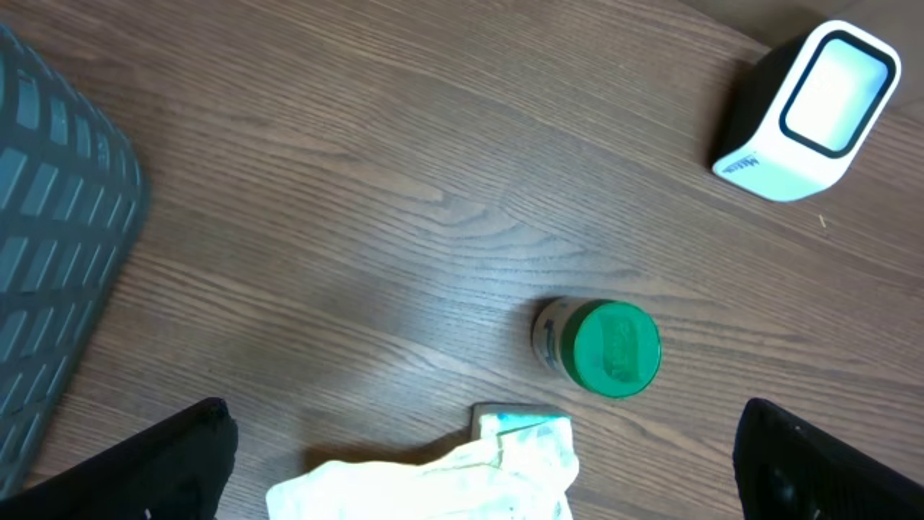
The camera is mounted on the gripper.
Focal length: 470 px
Question: how far left or right do the fingers have to go to be in line with the grey basket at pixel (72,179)
Report lengths in cm.
Answer: 18.7cm to the left

Question: Depth of the grey basket from the viewer in cm?
Answer: around 22.2cm

Question: Relative to the claw's center line in the wrist camera, how far up or down is the grey basket in cm?
Answer: 0.9cm up

